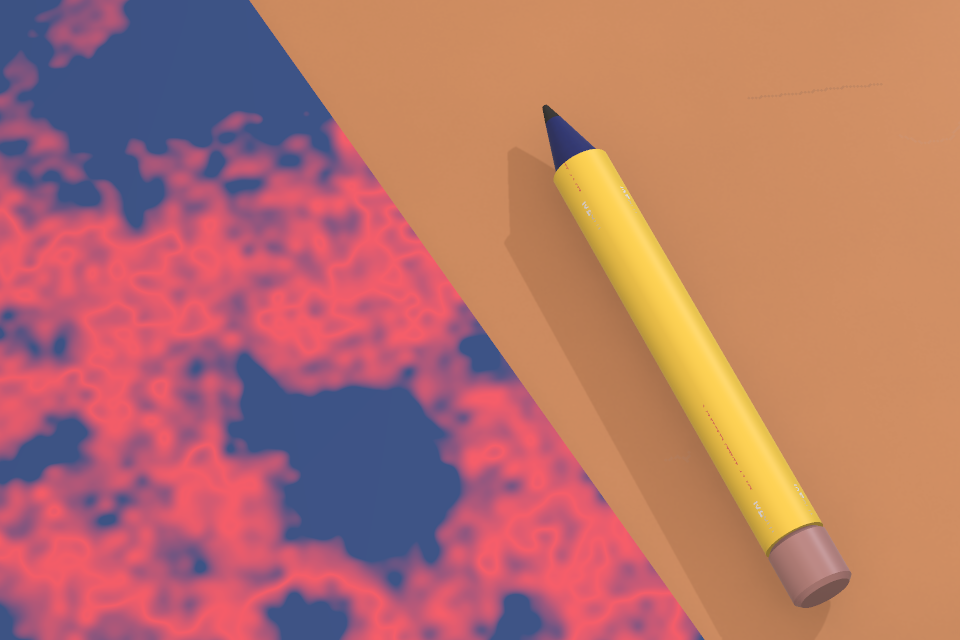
Estimate the distance between the camera and the marker at (696, 370). A rough figure will do.

483 mm

I need to know if the spot at (741, 393) is closer than 620 mm to the camera. Answer yes or no.

yes

Determine the distance from the marker at (696, 370) to the spot at (209, 421). A rough figure will do.

95 mm

Give the depth of the spot at (787, 465) relative to the camera. A rough figure will do.

477 mm

Find the depth of the spot at (269, 445). A rough figure will do.

489 mm

